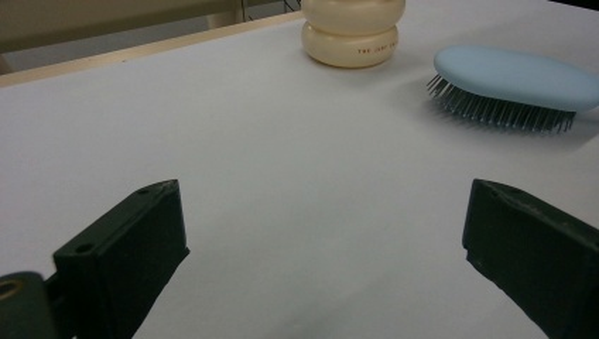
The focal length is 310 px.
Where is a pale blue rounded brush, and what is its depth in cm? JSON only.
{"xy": [506, 88], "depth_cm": 21.8}
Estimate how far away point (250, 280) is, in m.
0.15
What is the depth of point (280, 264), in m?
0.16
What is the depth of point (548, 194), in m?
0.19
